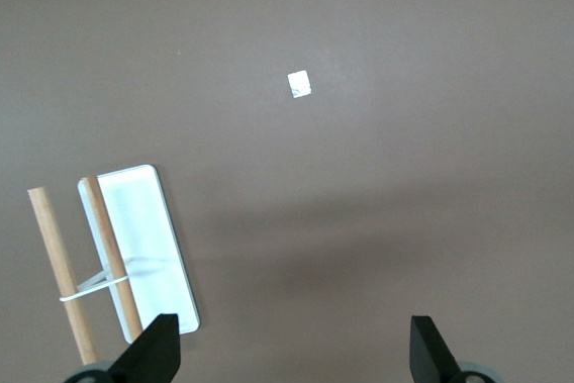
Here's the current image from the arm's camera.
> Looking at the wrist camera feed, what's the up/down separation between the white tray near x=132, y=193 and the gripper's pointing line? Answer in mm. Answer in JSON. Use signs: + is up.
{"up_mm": 5}
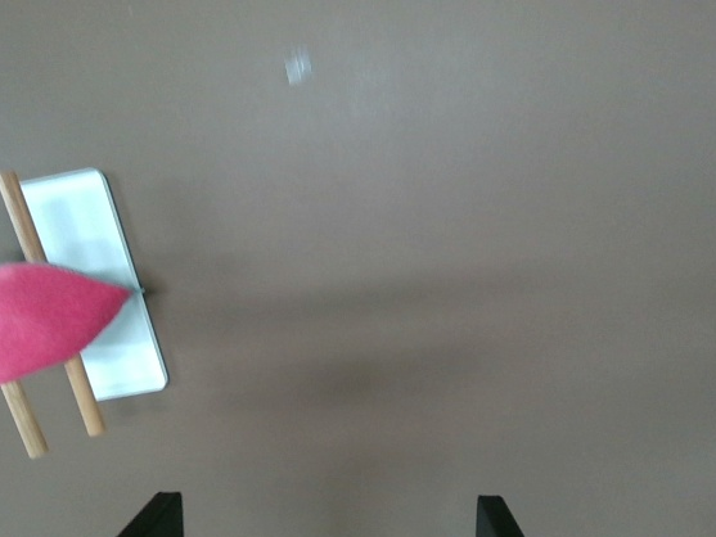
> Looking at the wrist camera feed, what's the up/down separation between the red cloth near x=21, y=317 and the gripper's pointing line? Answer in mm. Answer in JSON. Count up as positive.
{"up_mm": 37}
